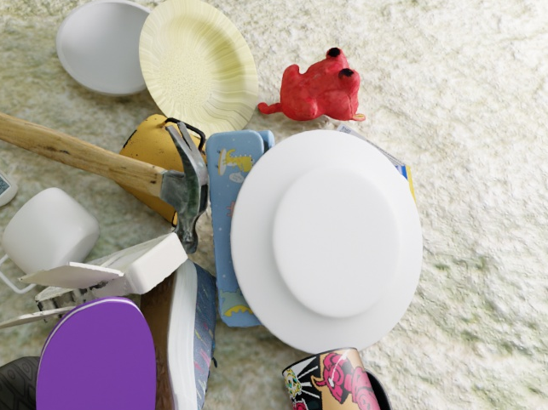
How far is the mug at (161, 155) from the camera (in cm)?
89.1
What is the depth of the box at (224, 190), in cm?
85.5
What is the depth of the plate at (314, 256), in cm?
83.5
